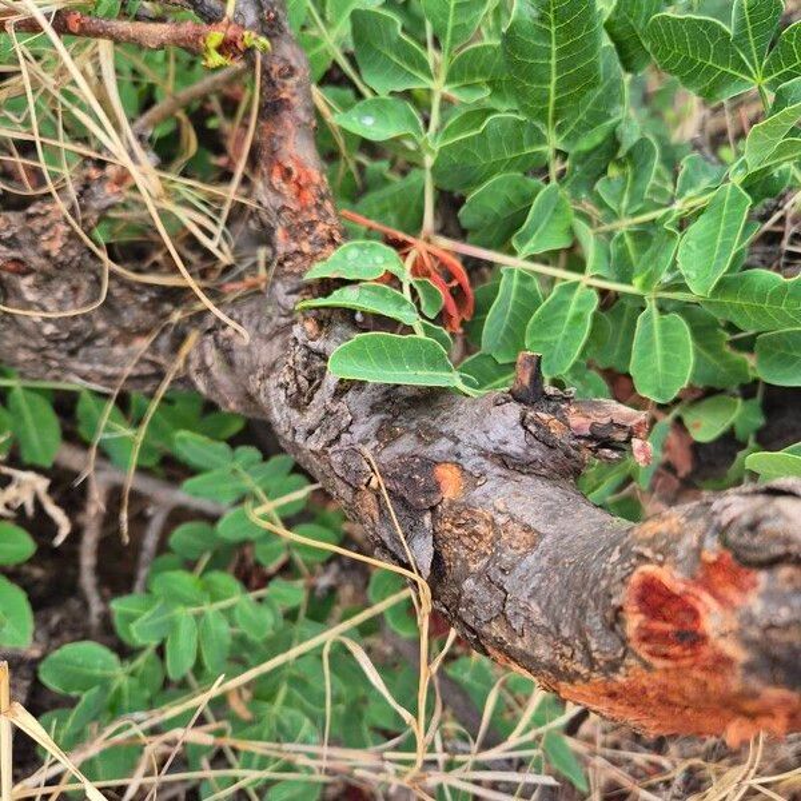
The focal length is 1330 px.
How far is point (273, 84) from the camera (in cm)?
38.2
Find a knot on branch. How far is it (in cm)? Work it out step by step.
Pixel: (578, 417)
Edge pixels: (513, 385), (650, 454)
Apparent size = sqrt((650 - 513)**2 + (454 - 385)**2) = 153 px
True size ~ 3.9 cm
Distance = focal length * true size / apparent size = 1330 * 3.9 / 153 = 33.9 cm
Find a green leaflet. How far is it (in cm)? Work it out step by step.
Pixel: (394, 361)
Edge pixels: (331, 354), (454, 369)
Apparent size = sqrt((454 - 331)**2 + (369 - 354)**2) = 124 px
True size ~ 3.2 cm
Distance = focal length * true size / apparent size = 1330 * 3.2 / 124 = 34.3 cm
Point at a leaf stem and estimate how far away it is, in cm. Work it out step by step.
Pixel: (533, 266)
Edge pixels: (431, 239), (642, 295)
Apparent size = sqrt((642 - 431)**2 + (295 - 239)**2) = 218 px
True size ~ 6.6 cm
Distance = focal length * true size / apparent size = 1330 * 6.6 / 218 = 40.3 cm
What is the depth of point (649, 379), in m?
0.38
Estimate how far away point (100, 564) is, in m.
0.52
